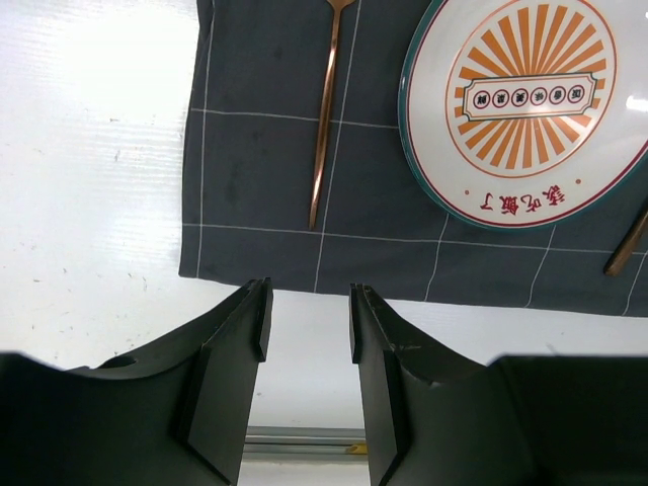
Distance from the jaw tips to the cloth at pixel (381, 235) along the approach axis (cm)? Leave out the unit.
=> 13
Distance the end effector must still advance to come level with the brown spoon at pixel (325, 111) (cm)? Leave out the unit.
=> 17
How far must the fingertips go to be at the plate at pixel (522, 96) (cm)? Leave out the unit.
=> 24
What's the lateral misalignment of the cloth relative to the jaws (cm)?
=> right by 5
